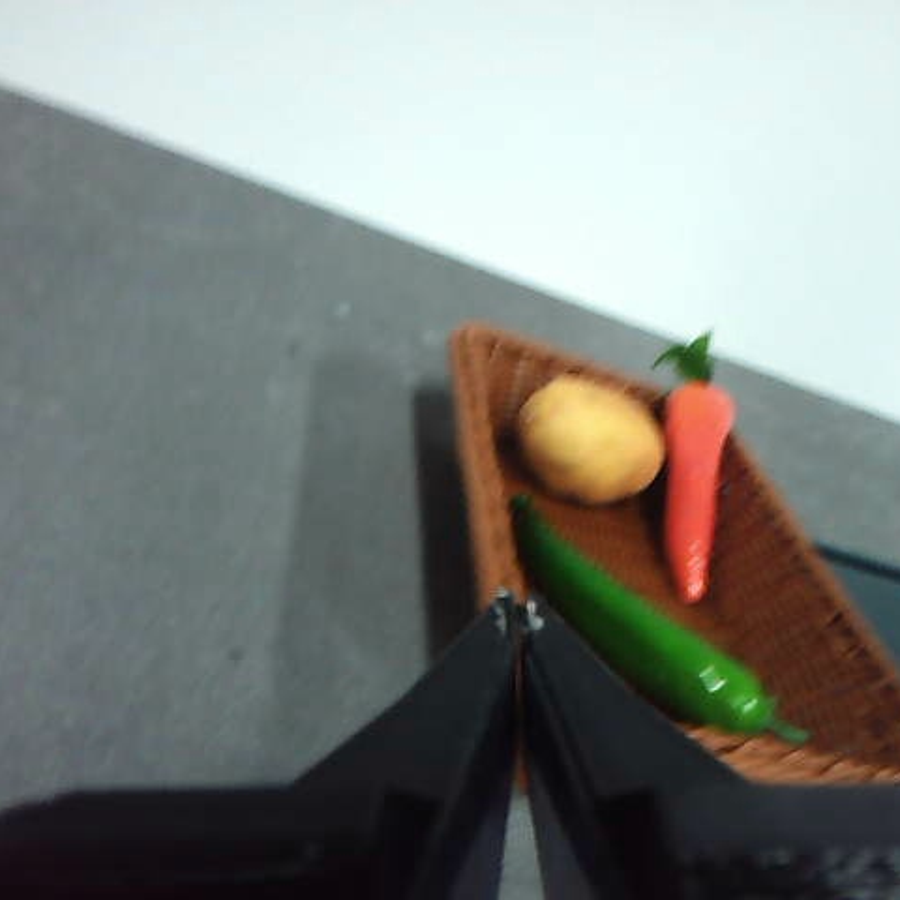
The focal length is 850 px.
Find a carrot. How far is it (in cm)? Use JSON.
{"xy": [698, 413], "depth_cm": 49.0}
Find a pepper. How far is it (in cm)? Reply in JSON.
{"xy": [702, 685], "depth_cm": 34.3}
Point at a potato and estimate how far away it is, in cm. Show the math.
Position in the image: (589, 439)
Edges: (520, 415), (656, 470)
Size in pixels = sqrt((656 - 520)^2 + (470 - 415)^2) = 147 px
Physical size ≈ 8.2 cm
Distance from the camera = focal length * physical size / size in pixels = 850 * 8.2 / 147 = 47.4 cm
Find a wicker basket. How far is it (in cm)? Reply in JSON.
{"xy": [777, 610], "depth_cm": 41.5}
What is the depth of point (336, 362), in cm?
50.6
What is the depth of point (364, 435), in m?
0.453
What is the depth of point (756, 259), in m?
0.807
